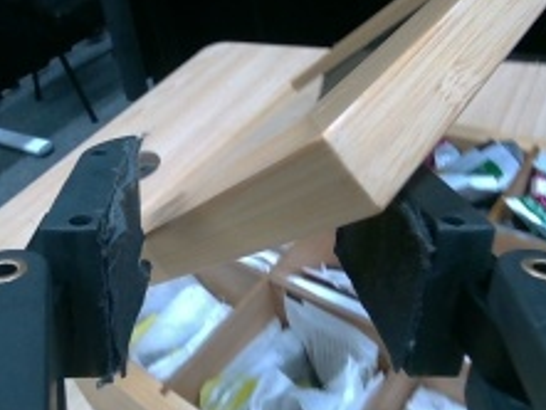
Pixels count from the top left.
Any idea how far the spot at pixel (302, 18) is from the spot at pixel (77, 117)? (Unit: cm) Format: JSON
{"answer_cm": 104.1}
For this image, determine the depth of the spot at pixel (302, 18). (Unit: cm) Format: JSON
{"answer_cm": 135.2}
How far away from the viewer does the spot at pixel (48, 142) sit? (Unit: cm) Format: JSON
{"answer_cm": 180.4}
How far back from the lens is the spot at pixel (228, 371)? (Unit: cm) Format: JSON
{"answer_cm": 23.5}
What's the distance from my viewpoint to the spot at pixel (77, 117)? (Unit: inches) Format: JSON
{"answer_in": 77.9}
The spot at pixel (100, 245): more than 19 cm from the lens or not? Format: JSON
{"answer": false}
